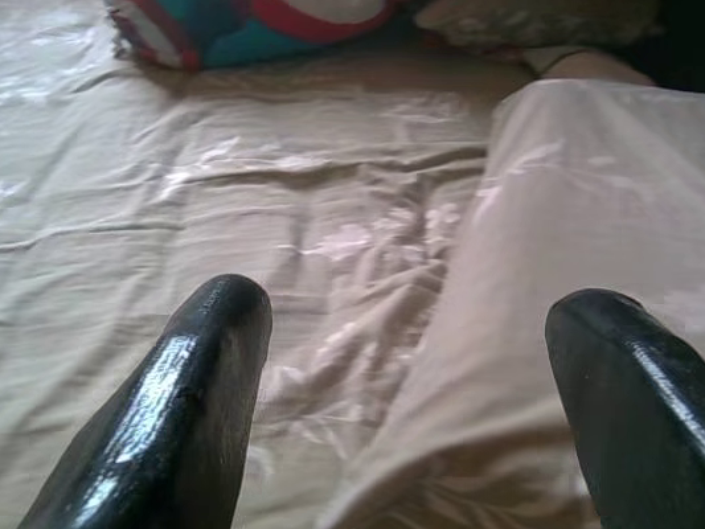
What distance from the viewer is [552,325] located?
0.103 m

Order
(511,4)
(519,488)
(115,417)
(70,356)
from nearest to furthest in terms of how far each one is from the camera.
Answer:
1. (115,417)
2. (519,488)
3. (70,356)
4. (511,4)

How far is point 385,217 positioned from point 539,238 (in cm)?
21.0

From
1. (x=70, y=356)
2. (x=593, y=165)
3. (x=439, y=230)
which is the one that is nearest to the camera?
(x=70, y=356)

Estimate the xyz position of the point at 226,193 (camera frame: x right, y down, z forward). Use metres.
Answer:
(-0.150, -0.084, 0.643)

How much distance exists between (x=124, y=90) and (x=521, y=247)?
0.632 meters

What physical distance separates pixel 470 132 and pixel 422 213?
0.641 ft

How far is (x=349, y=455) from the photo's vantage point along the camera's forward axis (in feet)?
1.342

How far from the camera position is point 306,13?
0.804 metres

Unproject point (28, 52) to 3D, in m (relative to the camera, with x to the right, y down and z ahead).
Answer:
(-0.510, -0.334, 0.855)

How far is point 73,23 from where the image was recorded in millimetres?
935

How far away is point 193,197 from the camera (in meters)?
0.633

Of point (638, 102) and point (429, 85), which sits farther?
point (429, 85)

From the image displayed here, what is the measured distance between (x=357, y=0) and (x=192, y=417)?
0.856 metres

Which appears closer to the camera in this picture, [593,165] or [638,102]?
[593,165]

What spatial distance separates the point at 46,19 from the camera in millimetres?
939

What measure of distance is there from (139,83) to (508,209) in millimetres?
596

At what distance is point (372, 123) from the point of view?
0.765 metres

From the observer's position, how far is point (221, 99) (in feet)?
2.589

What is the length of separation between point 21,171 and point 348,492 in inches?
22.37

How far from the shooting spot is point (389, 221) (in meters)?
0.621

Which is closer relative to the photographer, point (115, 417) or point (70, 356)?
point (115, 417)

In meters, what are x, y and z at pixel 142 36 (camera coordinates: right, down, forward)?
(-0.308, -0.334, 0.792)
